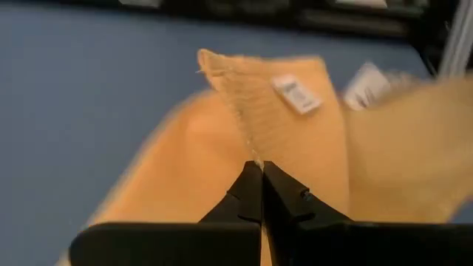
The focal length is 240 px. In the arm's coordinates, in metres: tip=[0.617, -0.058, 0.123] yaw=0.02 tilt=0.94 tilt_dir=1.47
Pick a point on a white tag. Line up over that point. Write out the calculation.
White tag: pixel (370, 85)
Going straight down, the gripper lands at: (229, 230)
Offset right in the image ≈ 0.181 m
Offset up in the image ≈ 0.183 m
Image right, in the arm's axes = (cos(yaw), sin(yaw)) = (cos(0.02), sin(0.02)) = (1.000, 0.020)
Image up, in the arm's axes = (-sin(yaw), cos(yaw)) = (-0.020, 1.000)
Move = offset right × image right + offset up × image up = 0.181 × (1.000, 0.020) + 0.183 × (-0.020, 1.000) = (0.177, 0.187) m
Target = tip + move = (0.617, -0.058) + (0.177, 0.187) = (0.794, 0.129) m
Distance to move = √(0.177² + 0.187²) = 0.257 m
Lined up to begin with (within 0.02 m)? 0.257 ≥ 0.02, so no
